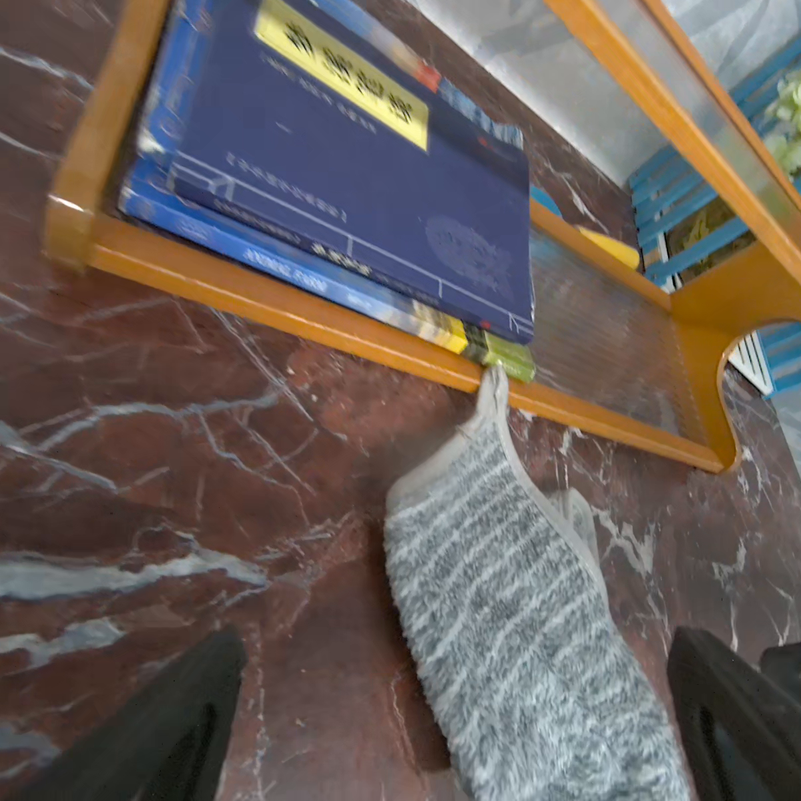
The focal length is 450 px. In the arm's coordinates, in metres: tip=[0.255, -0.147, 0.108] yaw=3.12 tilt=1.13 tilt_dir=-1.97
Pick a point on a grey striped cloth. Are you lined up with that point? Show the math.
Grey striped cloth: pixel (548, 707)
Where the gripper would land if it went straight down: (285, 664)
Error right in the image: about 0.109 m
Error up in the image: about -0.015 m
Image right, in the arm's axes = (cos(yaw), sin(yaw)) = (cos(3.12), sin(3.12)) = (-1.000, 0.022)
Image up, in the arm's axes = (-sin(yaw), cos(yaw)) = (-0.022, -1.000)
Move = error right * image right + error up * image up = 0.109 * (-1.000, 0.022) + (-0.015) * (-0.022, -1.000) = (-0.109, 0.017) m
Target = tip + move = (0.255, -0.147) + (-0.109, 0.017) = (0.146, -0.130) m
Distance to move = sqrt((-0.109)^2 + 0.017^2) = 0.110 m
Lined up (within 0.02 m)? 0.110 >= 0.02, so no
